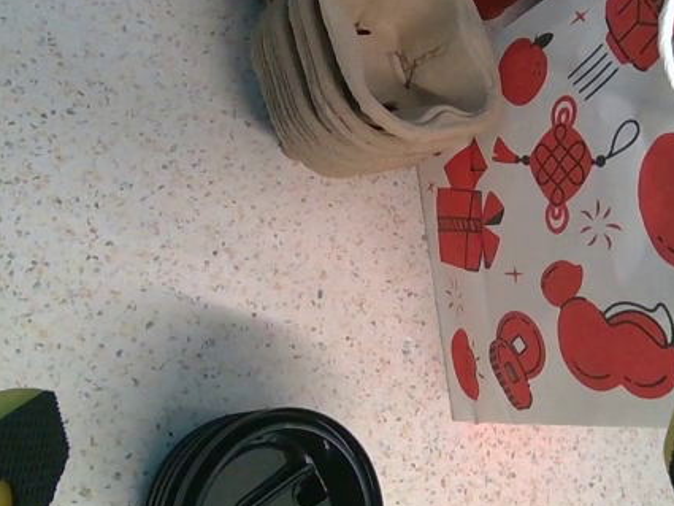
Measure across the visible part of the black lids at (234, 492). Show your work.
Actual size ≈ 9.6 cm
Endpoints: (148, 492), (379, 492)
Apparent size = 379 − 148 = 231 px
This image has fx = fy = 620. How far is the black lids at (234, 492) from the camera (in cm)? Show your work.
Distance = focal length × actual size ÷ apparent size = 620 × 9.6 ÷ 231 = 25.8 cm
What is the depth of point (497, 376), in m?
0.334
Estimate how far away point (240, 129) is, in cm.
35.4
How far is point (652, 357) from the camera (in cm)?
25.2
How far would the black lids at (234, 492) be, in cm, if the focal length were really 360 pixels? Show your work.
Distance = focal length × actual size ÷ apparent size = 360 × 9.6 ÷ 231 = 15.0 cm
